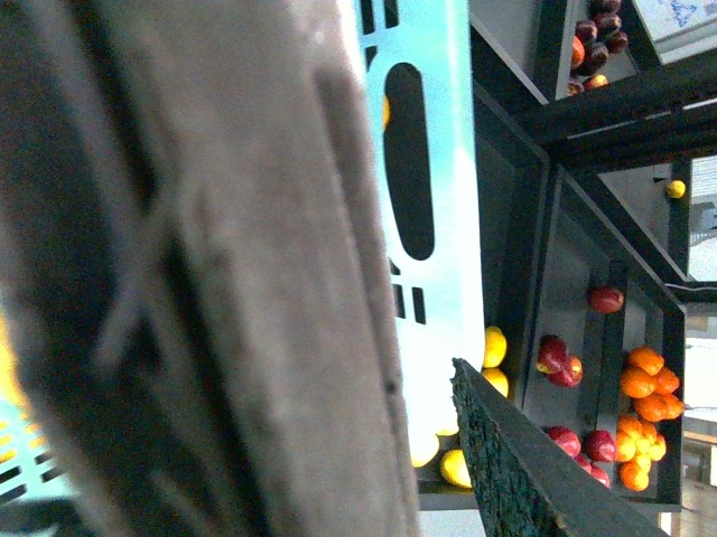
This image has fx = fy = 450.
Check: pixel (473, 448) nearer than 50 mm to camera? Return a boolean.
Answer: false
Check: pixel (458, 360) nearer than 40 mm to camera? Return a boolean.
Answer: false
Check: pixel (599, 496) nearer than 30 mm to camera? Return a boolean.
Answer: false
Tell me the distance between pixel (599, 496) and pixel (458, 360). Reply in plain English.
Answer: A string stretched from pixel (599, 496) to pixel (458, 360) would measure 3.7 cm.
